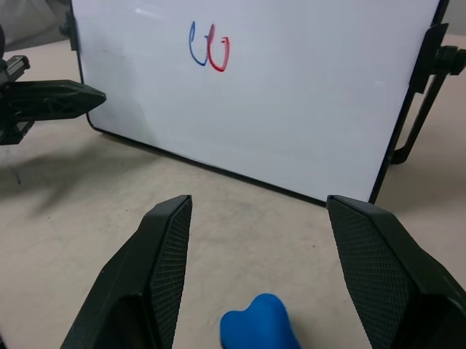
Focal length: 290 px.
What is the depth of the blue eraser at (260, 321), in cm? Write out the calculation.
Physical span ~ 3.5 cm
Edge pixels: (220, 321), (289, 321)
Apparent span = 289 - 220 = 69 px
Depth = focal length * physical span / apparent span = 290 * 3.5 / 69 = 14.7 cm
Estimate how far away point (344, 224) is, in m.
0.090
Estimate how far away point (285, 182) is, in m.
0.232
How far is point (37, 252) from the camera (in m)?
0.202
